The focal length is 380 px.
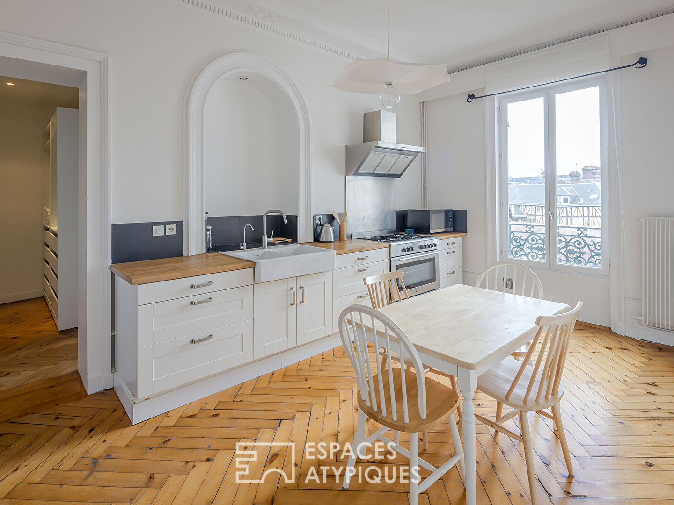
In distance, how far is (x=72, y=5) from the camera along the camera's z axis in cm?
243

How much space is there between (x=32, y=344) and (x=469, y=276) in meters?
4.81

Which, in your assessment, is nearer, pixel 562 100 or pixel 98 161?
pixel 98 161

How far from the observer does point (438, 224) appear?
4.71m

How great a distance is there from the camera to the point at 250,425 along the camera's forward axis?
230 cm

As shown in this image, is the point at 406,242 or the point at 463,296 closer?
the point at 463,296

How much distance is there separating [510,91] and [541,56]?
44 centimetres

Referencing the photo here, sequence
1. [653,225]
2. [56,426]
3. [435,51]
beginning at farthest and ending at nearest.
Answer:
[435,51] → [653,225] → [56,426]

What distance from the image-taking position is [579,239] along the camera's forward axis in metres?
4.03

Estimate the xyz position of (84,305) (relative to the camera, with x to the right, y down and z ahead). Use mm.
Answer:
(-1770, 373, 2644)

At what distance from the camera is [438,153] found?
16.7ft

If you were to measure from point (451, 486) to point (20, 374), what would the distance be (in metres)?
3.19

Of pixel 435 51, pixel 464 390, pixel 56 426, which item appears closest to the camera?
pixel 464 390

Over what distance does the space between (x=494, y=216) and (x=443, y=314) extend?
2947mm

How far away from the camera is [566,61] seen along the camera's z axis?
387 centimetres

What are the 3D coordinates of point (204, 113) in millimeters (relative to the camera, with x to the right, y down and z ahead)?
(-1065, -1116, 3059)

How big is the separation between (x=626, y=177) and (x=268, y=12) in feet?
11.7

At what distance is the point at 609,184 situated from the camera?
3.77 meters

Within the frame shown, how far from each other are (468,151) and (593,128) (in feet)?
4.26

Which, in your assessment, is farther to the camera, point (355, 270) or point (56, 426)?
point (355, 270)

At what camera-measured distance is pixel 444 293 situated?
2526 millimetres

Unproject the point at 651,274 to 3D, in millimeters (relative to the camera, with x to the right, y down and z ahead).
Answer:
(2835, 197, 3524)

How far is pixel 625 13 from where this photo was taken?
3462 millimetres
